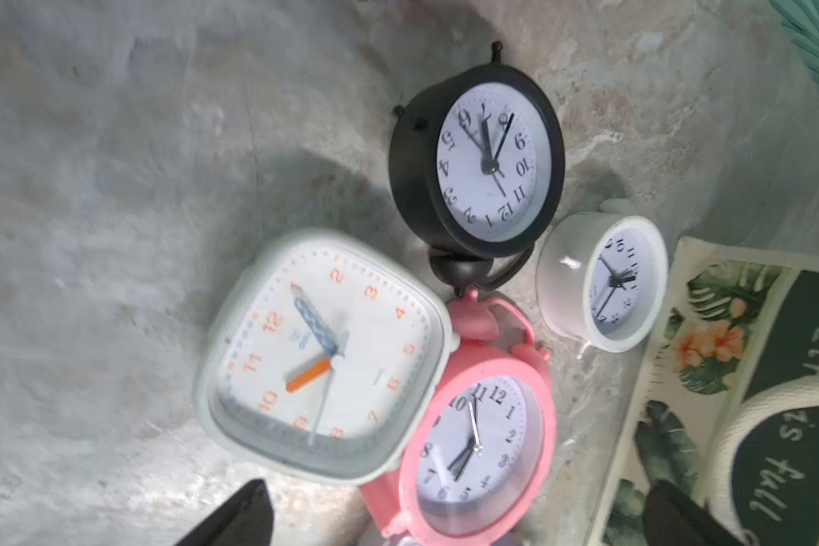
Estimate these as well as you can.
The pink round alarm clock seen at (462,487) is the target. Which way does the white clock seen at (601,258) have to move in the image to reach it, right or left?
a) right
b) left
Answer:
b) left
right or left: where does the white clock seen at (601,258) have to go to get to the black twin-bell alarm clock seen at (478,145)?
a) right
b) left
Answer:
b) left
Vertical direction only, in the image: which way is the pink round alarm clock seen at (462,487) from the white clock seen at (601,258), up or down?
a) up
b) down
Answer:
b) down
Does a 0.068 metres forward stroke of the gripper carry the fingertips past the white clock seen at (601,258)?
a) Yes
b) No
Answer:
b) No
I need the gripper to get away from the black twin-bell alarm clock seen at (478,145). In the image, should it go down or up?
a) up
b) down
Answer:
b) down
